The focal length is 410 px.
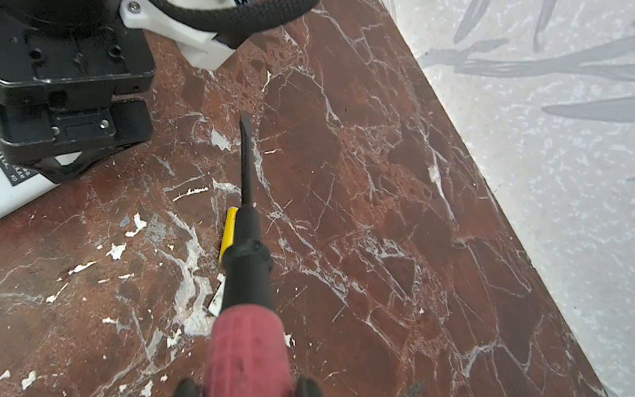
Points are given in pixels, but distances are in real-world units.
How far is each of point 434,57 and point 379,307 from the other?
38.3 centimetres

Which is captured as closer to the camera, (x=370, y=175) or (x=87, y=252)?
(x=87, y=252)

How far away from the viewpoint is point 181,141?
31.4 cm

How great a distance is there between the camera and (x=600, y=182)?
1.877ft

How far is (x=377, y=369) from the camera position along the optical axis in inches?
14.81

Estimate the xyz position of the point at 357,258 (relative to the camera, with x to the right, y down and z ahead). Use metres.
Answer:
(0.033, 0.051, 0.403)

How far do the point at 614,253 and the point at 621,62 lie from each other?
8.66 inches

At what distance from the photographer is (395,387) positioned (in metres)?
0.384

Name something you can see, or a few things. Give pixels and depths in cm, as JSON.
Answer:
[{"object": "screwdriver", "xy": [245, 301], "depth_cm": 11.0}]

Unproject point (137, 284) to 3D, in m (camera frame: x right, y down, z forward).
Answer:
(-0.121, 0.054, 0.260)

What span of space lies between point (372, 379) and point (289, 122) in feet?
0.736

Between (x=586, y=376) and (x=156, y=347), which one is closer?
(x=156, y=347)

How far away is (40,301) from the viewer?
0.722 feet

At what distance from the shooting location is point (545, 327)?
0.577m

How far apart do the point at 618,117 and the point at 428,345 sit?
0.342 meters

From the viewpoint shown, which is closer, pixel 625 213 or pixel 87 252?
pixel 87 252

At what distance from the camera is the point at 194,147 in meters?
0.320

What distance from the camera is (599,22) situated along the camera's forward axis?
1.695ft
